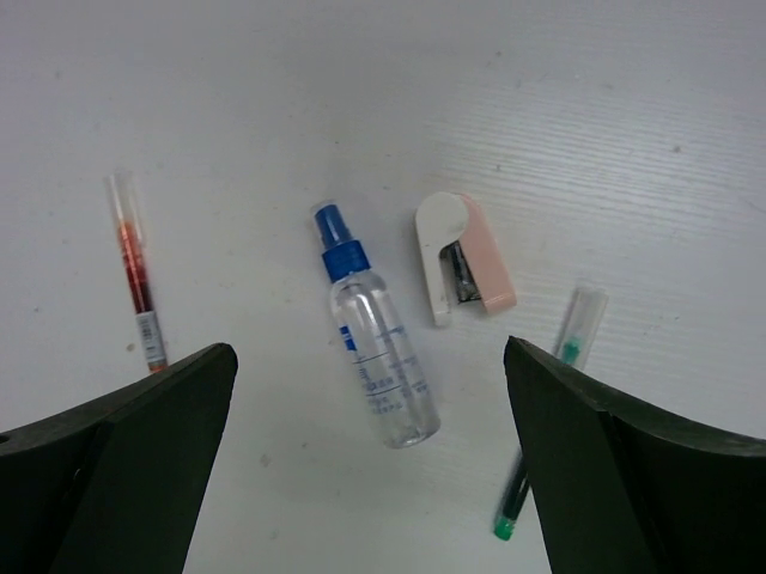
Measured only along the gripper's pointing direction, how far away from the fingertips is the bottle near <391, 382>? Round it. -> Roughly 3cm.
